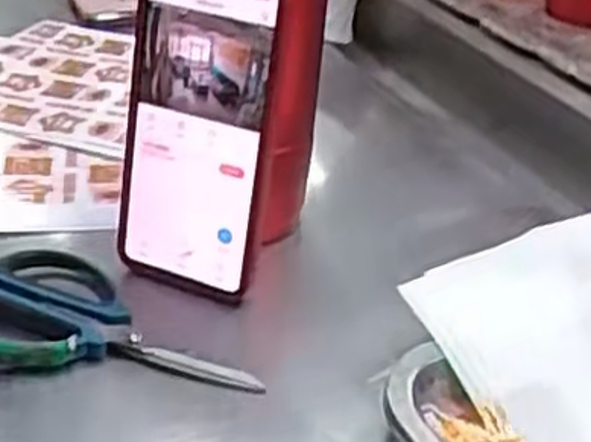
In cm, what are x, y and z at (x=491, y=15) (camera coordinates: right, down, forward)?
(17.6, -18.4, 90.1)

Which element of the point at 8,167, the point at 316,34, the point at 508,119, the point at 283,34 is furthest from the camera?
the point at 508,119

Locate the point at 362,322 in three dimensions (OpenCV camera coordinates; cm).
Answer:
(3.6, 5.5, 54.2)

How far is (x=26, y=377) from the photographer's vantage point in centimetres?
47.3

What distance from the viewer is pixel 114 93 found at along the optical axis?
2.492 feet

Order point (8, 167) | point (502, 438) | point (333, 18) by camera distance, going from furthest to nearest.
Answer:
point (333, 18) > point (8, 167) > point (502, 438)

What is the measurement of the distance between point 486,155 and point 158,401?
0.367 metres

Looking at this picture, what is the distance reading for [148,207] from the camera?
544mm

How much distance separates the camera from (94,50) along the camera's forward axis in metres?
0.835

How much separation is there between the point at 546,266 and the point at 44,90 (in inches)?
16.50

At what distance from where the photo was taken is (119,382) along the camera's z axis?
47.8 centimetres

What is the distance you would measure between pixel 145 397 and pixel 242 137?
5.41 inches

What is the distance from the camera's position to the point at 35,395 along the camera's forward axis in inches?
18.31

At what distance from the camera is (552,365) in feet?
1.539

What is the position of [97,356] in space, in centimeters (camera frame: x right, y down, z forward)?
(-9.7, 6.7, 48.6)

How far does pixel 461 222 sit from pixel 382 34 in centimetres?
34.4

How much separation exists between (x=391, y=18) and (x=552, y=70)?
213mm

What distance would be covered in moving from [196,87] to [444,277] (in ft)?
0.530

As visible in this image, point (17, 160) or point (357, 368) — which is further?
point (17, 160)

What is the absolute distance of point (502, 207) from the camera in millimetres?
681

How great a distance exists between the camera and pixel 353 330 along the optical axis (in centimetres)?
53.5

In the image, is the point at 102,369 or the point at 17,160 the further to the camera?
the point at 17,160

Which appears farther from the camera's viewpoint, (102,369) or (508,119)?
(508,119)
